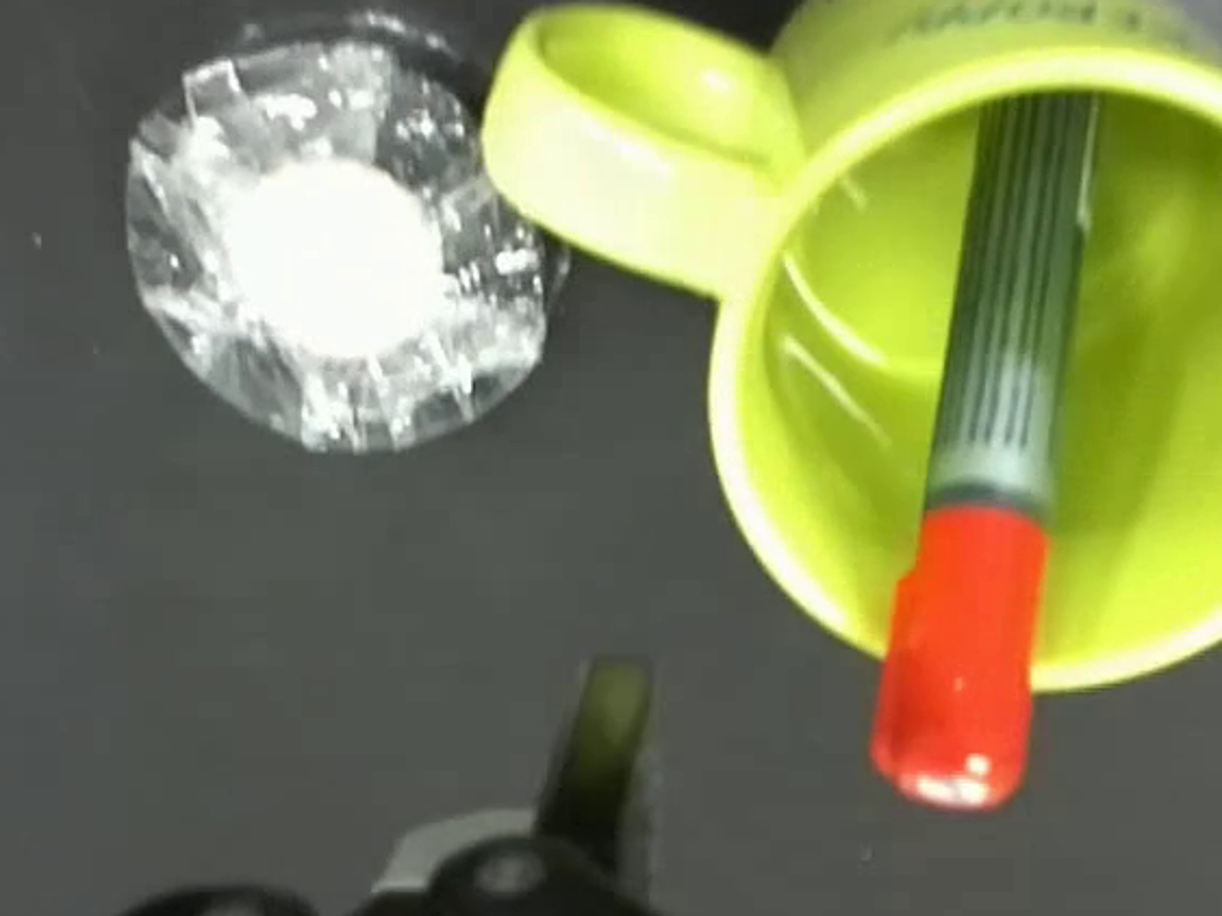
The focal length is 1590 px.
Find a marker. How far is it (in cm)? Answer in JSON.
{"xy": [956, 650], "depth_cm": 19.8}
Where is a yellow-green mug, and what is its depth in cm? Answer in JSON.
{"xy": [754, 172], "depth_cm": 20.0}
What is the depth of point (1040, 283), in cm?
22.6
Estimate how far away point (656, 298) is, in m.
0.29
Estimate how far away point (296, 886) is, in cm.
36.7
